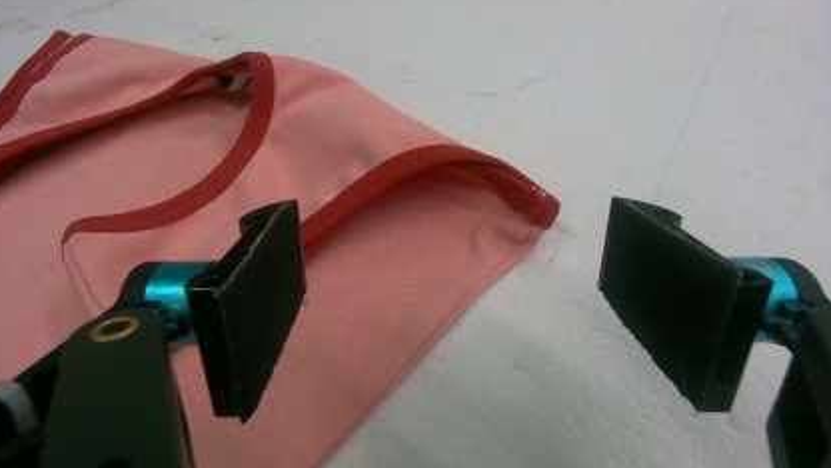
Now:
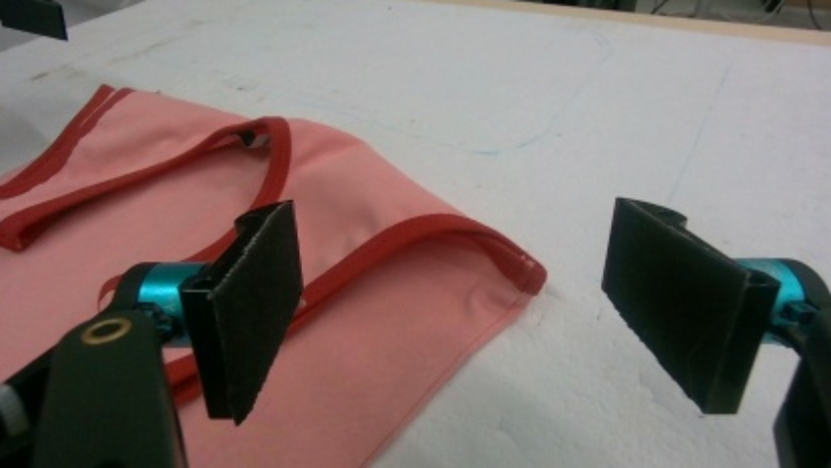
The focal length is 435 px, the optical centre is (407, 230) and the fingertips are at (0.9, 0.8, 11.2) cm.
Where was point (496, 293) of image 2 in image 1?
[504, 228]
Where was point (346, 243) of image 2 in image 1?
[340, 179]
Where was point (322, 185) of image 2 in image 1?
[310, 123]
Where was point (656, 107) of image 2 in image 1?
[660, 47]
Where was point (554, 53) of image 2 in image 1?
out of view
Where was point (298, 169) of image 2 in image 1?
[283, 109]
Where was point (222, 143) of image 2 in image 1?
[197, 88]
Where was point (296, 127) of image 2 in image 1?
[280, 63]
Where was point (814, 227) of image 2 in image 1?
out of view
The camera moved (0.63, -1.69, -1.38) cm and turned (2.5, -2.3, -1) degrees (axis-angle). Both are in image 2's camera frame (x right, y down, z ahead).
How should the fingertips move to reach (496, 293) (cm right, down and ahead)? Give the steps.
Same point in image 1: (504, 228)
Lens distortion: small
Without the rotation = (504, 228) rotated by (-2.5, 2.3, 1) degrees = (522, 249)
Disparity in y = 249 − 293 = -44 px
Pixels from centre = 249 − 230 = 19 px
Depth = (focal length × move down − pixels from centre × move ahead) ÷ disparity = (435 × (-1.69) − 19 × (-1.38)) ÷ (-44) = (-735.15 − (-26.22)) ÷ (-44) = -708.93 ÷ (-44) = 16.1 cm
Right of the camera = (x − centre x) × depth ÷ focal length = (496 − 407) × 16.1 ÷ 435 = 3.3 cm
Down from the camera = (y − centre y) × depth ÷ focal length = (293 − 230) × 16.1 ÷ 435 = 2.3 cm
From the fingertips = (right, down, depth) − fingertips = (3.3, 2.3, 16.1) − (0.9, 0.8, 11.2) = (2.4, 1.5, 4.9) cm
Between the fingers? no
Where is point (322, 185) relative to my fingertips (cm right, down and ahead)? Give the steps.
Same point in image 1: (310, 123)
Lens distortion: small
Without the rotation = (310, 123) rotated by (-2.5, 2.3, 1) degrees = (331, 142)
Disparity in y = 142 − 185 = -43 px
Pixels from centre = 142 − 230 = -88 px
Depth = (focal length × move down − pixels from centre × move ahead) ÷ disparity = (435 × (-1.69) − (-88) × (-1.38)) ÷ (-43) = (-735.15 − 121.44) ÷ (-43) = -856.59 ÷ (-43) = 19.9 cm
Right of the camera = (x − centre x) × depth ÷ focal length = (322 − 407) × 19.9 ÷ 435 = -3.9 cm
Down from the camera = (y − centre y) × depth ÷ focal length = (185 − 230) × 19.9 ÷ 435 = -2.1 cm
From the fingertips = (right, down, depth) − fingertips = (-3.9, -2.1, 19.9) − (0.9, 0.8, 11.2) = (-4.8, -2.9, 8.7) cm
Between the fingers? no
